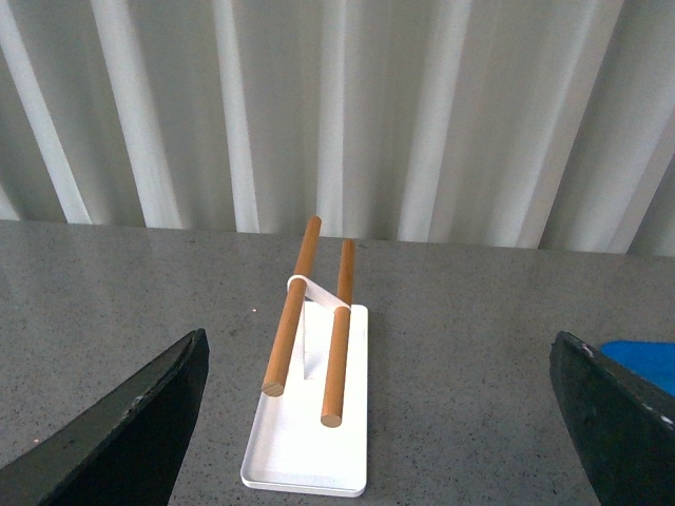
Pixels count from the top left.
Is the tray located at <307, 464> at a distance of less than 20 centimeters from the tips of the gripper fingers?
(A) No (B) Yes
A
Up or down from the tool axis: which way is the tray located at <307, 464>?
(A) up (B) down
B
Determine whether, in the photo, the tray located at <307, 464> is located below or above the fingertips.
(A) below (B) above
A
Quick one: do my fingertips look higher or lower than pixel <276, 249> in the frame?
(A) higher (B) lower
B
